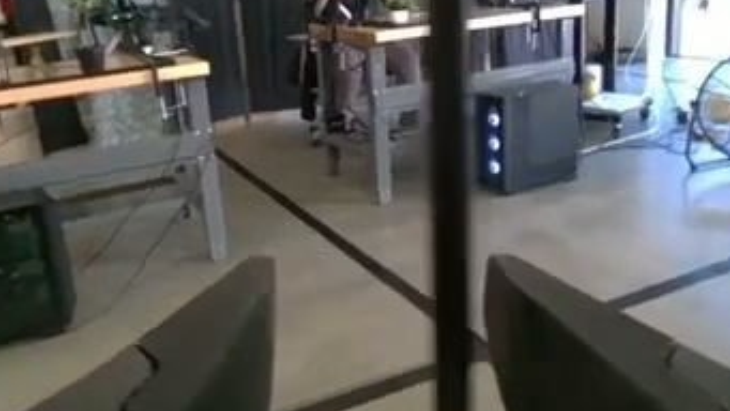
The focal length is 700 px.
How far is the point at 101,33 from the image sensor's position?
9.400 feet

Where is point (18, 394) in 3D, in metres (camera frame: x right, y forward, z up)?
(-1.063, 2.078, -0.580)

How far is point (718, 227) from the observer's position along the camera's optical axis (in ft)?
9.718

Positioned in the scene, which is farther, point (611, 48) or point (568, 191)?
point (611, 48)

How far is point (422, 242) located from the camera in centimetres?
303.8

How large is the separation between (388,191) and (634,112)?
193.7 centimetres

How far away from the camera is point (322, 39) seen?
3551 millimetres

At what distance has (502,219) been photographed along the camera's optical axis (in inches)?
125.78

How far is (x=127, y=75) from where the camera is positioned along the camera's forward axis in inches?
97.29

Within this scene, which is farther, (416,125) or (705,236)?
(416,125)

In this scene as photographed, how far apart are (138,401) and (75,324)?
2.679 meters

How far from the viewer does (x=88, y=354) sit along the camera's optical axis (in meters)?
2.295

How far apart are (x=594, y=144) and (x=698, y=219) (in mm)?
1091

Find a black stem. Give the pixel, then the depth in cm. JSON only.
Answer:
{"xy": [448, 165], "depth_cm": 9.3}

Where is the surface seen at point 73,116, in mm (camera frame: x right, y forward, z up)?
(-1519, 3501, 462)

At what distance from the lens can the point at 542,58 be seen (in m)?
3.780

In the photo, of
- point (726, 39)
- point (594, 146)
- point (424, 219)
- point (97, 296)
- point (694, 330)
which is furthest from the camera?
point (726, 39)

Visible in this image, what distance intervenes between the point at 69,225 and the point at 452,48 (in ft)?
12.169
